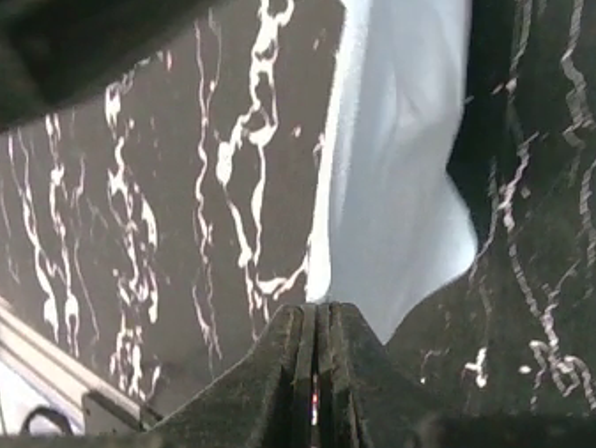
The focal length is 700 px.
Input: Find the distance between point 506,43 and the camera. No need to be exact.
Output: Around 0.22m
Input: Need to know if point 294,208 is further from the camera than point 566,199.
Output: Yes
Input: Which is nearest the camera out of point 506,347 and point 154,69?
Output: Point 506,347
